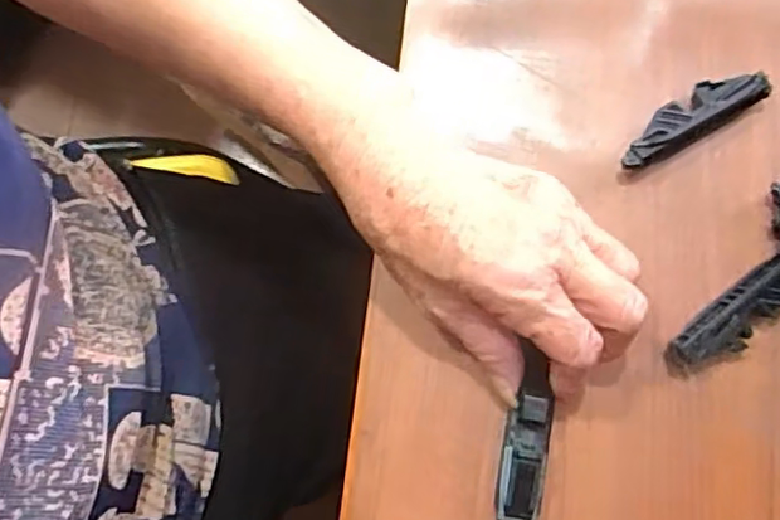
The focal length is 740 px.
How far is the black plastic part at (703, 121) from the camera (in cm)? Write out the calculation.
Edge pixels: (621, 166), (765, 74)
Actual size ≈ 8.1 cm
Size in pixels = sqrt((765 - 621)^2 + (166 - 74)^2) = 171 px
Distance from the camera = focal length * actual size / size in pixels = 740 * 8.1 / 171 = 35.1 cm
